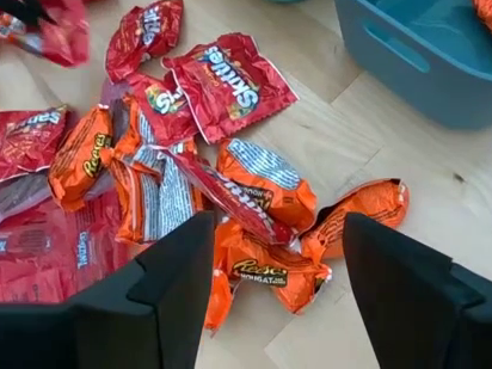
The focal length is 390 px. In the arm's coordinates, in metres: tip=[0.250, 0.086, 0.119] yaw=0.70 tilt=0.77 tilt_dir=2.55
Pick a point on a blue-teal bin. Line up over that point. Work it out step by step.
Blue-teal bin: at (418, 40)
Spot straight below the gripper: (315, 260)
Offset right in the image ≈ 0.059 m
Offset up in the image ≈ 0.094 m
Image right, in the arm's axes = (cos(yaw), sin(yaw)) = (cos(0.70), sin(0.70)) = (0.765, 0.644)
Image up, in the arm's axes = (-sin(yaw), cos(yaw)) = (-0.644, 0.765)
Move = offset right * image right + offset up * image up = 0.059 * (0.765, 0.644) + 0.094 * (-0.644, 0.765) = (-0.015, 0.110) m
Goal = tip + move = (0.250, 0.086) + (-0.015, 0.110) = (0.235, 0.196) m
Distance to move = sqrt((-0.015)^2 + 0.110^2) = 0.111 m
Already lined up (within 0.02 m)? 0.111 >= 0.02, so no
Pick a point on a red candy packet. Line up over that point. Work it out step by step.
Red candy packet: at (235, 87)
Spot straight below the gripper: (315, 260)
Offset right in the image ≈ -0.048 m
Offset up in the image ≈ 0.119 m
Image right, in the arm's axes = (cos(yaw), sin(yaw)) = (cos(0.70), sin(0.70)) = (0.765, 0.644)
Image up, in the arm's axes = (-sin(yaw), cos(yaw)) = (-0.644, 0.765)
Move = offset right * image right + offset up * image up = -0.048 * (0.765, 0.644) + 0.119 * (-0.644, 0.765) = (-0.113, 0.060) m
Goal = tip + move = (0.250, 0.086) + (-0.113, 0.060) = (0.137, 0.146) m
Distance to move = sqrt((-0.113)^2 + 0.060^2) = 0.128 m
Already lined up (within 0.02 m)? 0.128 >= 0.02, so no
